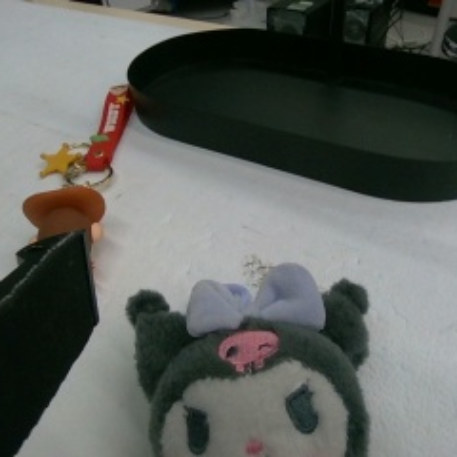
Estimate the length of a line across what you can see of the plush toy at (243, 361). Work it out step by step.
Actual size ≈ 7.9 cm
Edge pixels: (138, 363), (363, 360)
Size in the image = √((363 − 138)² + (363 − 360)²) = 225 px
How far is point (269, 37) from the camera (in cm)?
38.0
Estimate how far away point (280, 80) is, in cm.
36.6
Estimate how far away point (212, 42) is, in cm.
39.0
